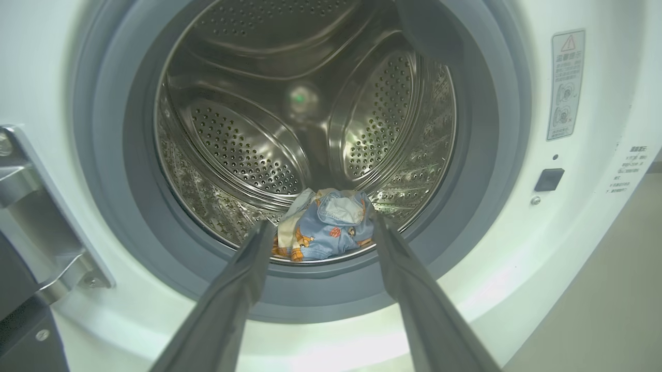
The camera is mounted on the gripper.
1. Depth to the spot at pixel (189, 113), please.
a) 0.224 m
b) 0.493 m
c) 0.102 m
b
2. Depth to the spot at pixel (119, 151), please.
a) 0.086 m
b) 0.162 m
b
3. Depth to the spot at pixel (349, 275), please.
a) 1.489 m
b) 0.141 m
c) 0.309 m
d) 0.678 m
c
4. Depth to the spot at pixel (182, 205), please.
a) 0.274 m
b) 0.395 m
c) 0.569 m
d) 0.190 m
a
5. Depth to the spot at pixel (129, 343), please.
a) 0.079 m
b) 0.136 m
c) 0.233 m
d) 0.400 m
c
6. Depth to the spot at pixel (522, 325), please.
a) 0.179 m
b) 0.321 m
b
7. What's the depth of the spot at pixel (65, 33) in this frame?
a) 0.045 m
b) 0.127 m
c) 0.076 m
b
